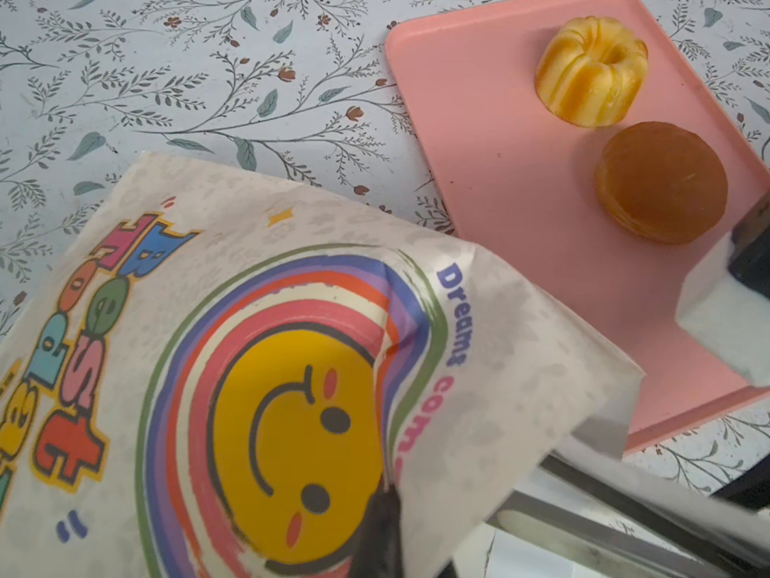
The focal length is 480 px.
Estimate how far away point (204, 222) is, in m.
0.185
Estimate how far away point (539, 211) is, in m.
0.382
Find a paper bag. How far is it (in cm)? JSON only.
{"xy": [252, 332], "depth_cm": 13.4}
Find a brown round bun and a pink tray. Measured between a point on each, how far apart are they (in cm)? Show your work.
Brown round bun: at (659, 173), depth ≈ 35.3 cm
Pink tray: at (512, 162), depth ≈ 40.1 cm
Difference across the image ≈ 9.9 cm
Depth difference = 40.1 - 35.3 = 4.8 cm
Total distance = √(difference across the image² + depth difference²) = √(9.9² + 4.8²) = 11.0 cm
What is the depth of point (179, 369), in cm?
13.8
